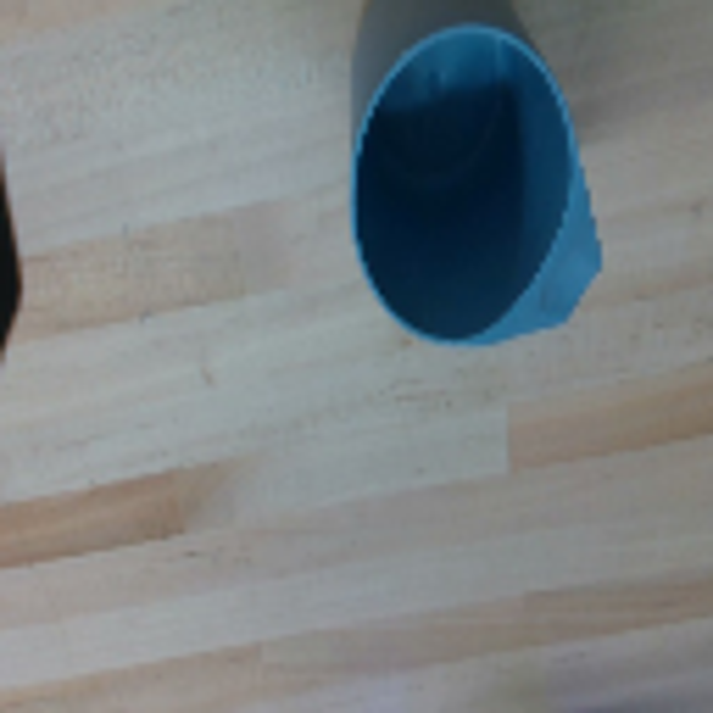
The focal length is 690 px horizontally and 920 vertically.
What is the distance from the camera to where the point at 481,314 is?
0.866ft

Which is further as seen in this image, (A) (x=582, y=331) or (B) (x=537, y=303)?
(A) (x=582, y=331)

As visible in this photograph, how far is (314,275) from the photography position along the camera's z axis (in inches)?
13.97

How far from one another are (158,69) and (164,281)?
3.15 inches

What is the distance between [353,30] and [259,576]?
0.819ft

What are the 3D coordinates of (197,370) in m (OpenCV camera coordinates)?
(-0.087, 0.006, 0.375)

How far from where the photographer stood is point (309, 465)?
399mm

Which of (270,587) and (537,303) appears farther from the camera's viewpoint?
(270,587)

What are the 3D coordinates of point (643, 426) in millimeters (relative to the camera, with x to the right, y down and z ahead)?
(161, 30, 392)

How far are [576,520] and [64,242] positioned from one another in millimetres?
309

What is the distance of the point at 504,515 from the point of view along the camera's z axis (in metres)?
0.413

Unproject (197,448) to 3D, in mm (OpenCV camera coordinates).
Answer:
(-91, 40, 393)

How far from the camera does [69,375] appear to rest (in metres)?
0.376

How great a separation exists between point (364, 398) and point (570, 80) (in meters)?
0.160

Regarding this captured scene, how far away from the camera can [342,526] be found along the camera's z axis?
16.35 inches

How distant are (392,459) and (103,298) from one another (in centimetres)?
17.1

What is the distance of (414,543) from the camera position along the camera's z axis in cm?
42.1

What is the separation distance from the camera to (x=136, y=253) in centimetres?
35.0

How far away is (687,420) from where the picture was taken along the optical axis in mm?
390

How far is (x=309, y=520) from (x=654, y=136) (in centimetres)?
24.4
